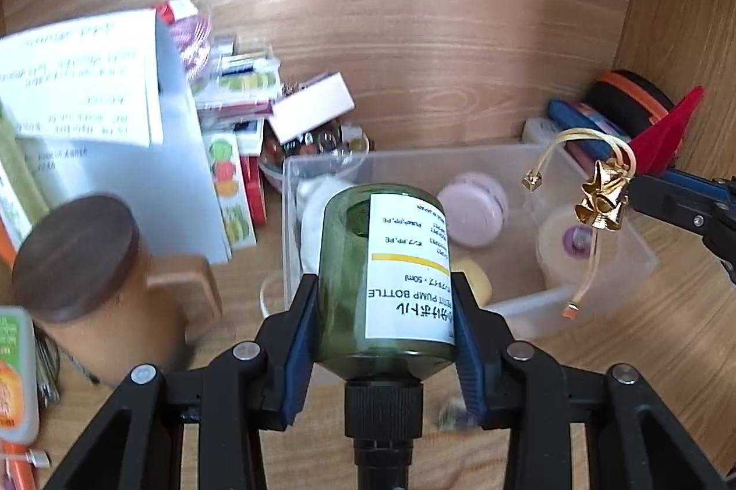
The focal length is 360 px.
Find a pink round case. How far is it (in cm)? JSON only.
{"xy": [473, 206], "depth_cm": 28.0}
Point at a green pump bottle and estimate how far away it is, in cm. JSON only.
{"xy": [385, 277], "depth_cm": 9.0}
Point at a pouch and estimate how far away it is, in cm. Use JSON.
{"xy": [667, 137], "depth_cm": 13.2}
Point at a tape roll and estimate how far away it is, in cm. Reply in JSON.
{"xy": [566, 248], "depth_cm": 23.1}
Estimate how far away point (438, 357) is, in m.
0.085
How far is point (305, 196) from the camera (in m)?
0.264
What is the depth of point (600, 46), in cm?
43.2
